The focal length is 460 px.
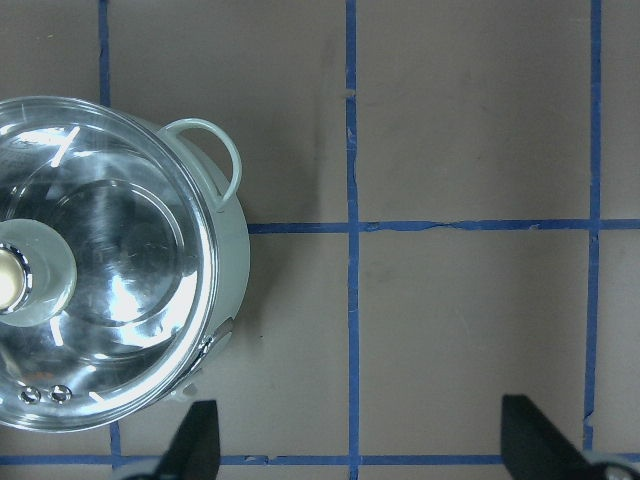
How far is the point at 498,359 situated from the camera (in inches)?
18.16

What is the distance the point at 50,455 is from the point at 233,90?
1.373 ft

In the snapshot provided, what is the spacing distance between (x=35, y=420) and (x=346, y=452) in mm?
282

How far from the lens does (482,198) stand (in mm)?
452

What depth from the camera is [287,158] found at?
454 millimetres

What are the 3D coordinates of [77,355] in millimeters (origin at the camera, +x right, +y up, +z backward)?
(-208, -99, -386)

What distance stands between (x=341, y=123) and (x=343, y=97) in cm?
2.5

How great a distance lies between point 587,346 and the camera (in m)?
0.459

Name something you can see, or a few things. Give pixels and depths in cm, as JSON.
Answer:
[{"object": "lid", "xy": [120, 270], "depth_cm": 42.3}]

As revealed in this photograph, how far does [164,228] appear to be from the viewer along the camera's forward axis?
1.380 feet

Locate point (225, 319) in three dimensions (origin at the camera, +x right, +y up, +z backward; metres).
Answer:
(-0.082, -0.067, -0.377)

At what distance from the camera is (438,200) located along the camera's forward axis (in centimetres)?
45.3

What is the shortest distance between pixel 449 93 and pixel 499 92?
0.048 meters

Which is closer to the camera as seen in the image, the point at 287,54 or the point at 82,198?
the point at 82,198

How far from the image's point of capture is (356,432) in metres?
0.468

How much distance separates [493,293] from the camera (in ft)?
1.501

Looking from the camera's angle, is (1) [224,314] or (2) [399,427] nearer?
(1) [224,314]
